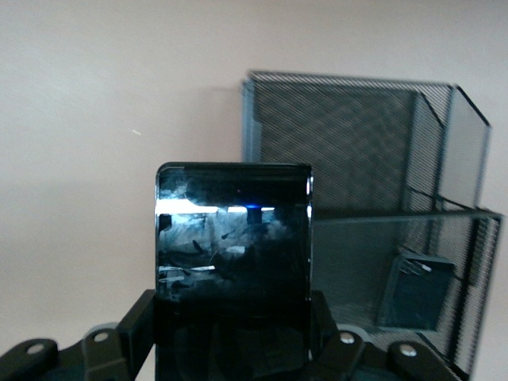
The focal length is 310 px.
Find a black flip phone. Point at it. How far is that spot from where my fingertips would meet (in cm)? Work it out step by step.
Where the fingertips would meet: at (235, 303), depth ≈ 16.4 cm
Black flip phone: at (233, 220), depth ≈ 13.9 cm
Forward = object depth - fingertip depth = 13.9 - 16.4 = -2.5 cm
Right of the fingertips ≈ 0.1 cm
Down from the fingertips ≈ -4.7 cm
Total distance = sqrt(forward^2 + right^2 + down^2) = sqrt((-2.5)^2 + 0.1^2 + (-4.7)^2) = 5.3 cm
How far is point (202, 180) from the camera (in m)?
0.14
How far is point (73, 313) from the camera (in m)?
0.40
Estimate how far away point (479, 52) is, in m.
0.43
